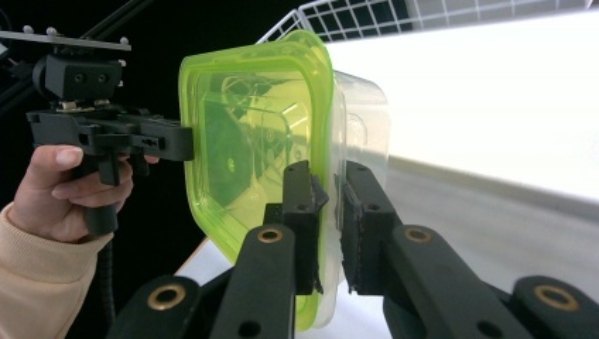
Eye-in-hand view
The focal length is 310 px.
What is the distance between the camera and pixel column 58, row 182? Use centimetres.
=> 24.6
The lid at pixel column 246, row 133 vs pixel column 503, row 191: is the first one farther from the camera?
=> no
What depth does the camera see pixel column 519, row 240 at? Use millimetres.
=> 317
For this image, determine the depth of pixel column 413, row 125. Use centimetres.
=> 46.2
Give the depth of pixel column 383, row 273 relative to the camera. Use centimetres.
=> 7.4
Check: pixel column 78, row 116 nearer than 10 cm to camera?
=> no
